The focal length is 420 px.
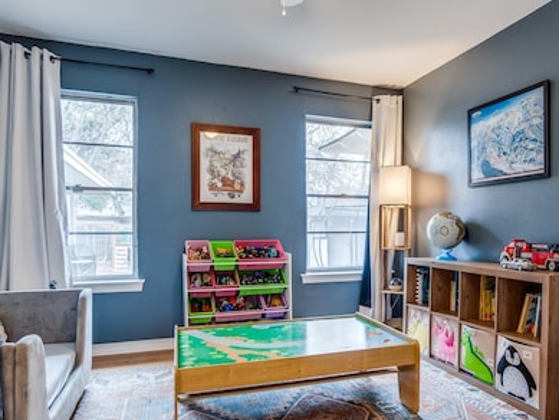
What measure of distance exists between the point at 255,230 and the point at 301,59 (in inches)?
62.5

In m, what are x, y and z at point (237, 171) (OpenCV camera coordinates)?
(-0.36, -0.34, 4.00)

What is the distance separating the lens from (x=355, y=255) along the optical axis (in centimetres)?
433

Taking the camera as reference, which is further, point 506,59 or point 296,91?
point 296,91

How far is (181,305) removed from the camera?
12.6ft

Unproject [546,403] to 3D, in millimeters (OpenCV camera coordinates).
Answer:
(1439, 1042, 2000)

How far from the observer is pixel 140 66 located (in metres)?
3.85

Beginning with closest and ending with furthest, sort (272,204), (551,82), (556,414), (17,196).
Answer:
1. (556,414)
2. (551,82)
3. (17,196)
4. (272,204)

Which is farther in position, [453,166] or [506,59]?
[453,166]

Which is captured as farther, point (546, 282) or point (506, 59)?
point (506, 59)

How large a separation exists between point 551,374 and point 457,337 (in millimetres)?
771

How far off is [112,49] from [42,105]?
0.74 meters

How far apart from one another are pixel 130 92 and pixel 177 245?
4.39 feet

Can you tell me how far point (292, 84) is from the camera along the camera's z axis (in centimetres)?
417

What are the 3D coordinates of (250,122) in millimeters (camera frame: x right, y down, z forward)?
(-239, -800, 4054)

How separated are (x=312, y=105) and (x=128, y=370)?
2822mm

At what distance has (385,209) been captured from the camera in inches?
163

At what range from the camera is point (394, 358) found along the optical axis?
6.95 feet

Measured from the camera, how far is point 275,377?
77.5 inches

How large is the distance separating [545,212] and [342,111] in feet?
7.50

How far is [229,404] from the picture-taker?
2.45 metres

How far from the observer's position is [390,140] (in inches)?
168

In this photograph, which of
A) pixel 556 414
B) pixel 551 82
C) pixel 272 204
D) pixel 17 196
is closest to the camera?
pixel 556 414
